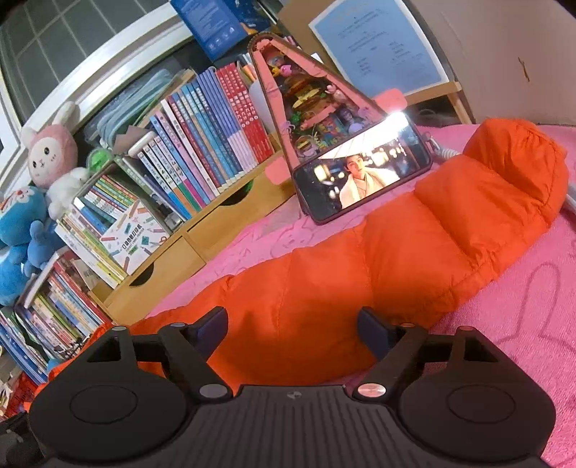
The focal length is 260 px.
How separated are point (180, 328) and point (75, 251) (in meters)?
0.57

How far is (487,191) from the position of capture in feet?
0.44

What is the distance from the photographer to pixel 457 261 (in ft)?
0.43

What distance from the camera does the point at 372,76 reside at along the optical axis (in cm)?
34.0

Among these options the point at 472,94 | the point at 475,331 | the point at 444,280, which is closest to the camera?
the point at 475,331

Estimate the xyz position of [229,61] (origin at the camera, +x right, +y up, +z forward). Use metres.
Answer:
(-0.128, 0.371, 0.434)

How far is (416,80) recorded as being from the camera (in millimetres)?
293

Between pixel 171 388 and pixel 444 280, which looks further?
pixel 444 280

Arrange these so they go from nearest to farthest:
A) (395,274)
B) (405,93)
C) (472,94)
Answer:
(395,274) < (472,94) < (405,93)

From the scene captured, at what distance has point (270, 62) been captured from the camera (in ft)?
0.89

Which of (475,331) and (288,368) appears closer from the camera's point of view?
(475,331)

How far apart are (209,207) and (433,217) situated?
395 millimetres

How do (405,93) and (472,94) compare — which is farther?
(405,93)

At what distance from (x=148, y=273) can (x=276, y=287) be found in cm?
35.2

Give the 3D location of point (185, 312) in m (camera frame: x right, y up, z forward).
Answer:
(-0.111, -0.066, 0.256)

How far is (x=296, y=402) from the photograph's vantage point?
0.05 meters

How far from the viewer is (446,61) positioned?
0.25 metres

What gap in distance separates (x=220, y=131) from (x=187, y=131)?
2.53 inches

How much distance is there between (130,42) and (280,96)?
0.55m

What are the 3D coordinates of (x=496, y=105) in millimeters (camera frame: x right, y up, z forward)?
(259, 181, 234)

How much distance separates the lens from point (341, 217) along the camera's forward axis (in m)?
0.31

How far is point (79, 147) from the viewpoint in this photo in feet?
1.60

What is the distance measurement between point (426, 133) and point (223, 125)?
1.213 feet
